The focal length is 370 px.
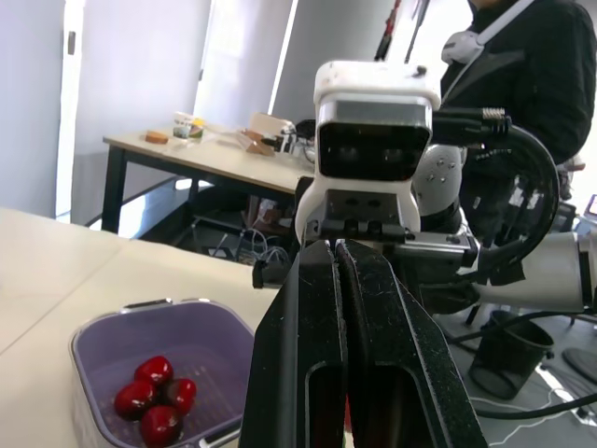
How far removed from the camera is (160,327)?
1.175 feet

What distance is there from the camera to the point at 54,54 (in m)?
1.005

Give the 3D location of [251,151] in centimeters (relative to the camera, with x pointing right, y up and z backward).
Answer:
(-20.6, 29.4, -155.3)

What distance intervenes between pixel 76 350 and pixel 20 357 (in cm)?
12.3

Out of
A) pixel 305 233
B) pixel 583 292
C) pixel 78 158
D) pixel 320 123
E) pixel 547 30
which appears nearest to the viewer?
pixel 320 123

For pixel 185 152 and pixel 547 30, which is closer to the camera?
pixel 547 30

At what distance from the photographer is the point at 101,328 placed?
0.313 metres

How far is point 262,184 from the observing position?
1.176m

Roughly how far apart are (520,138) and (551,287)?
200 mm

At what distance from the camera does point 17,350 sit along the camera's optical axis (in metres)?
0.350

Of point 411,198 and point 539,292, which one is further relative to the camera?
point 539,292

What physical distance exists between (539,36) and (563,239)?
815 millimetres

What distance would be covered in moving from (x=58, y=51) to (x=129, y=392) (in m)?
1.091

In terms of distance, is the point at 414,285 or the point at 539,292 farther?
the point at 539,292

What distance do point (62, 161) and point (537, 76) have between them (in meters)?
1.327

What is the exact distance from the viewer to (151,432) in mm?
276

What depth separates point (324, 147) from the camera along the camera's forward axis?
0.145m

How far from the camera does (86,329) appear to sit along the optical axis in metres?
0.295

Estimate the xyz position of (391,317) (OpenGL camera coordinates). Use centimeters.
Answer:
(1.6, -1.7, -6.3)

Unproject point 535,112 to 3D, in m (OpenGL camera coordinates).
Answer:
(0.567, 0.261, -0.872)

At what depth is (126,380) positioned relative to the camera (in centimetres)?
32.9

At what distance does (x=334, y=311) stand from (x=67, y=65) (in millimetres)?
1282

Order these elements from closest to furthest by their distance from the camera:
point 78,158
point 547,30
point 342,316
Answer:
point 342,316 < point 547,30 < point 78,158
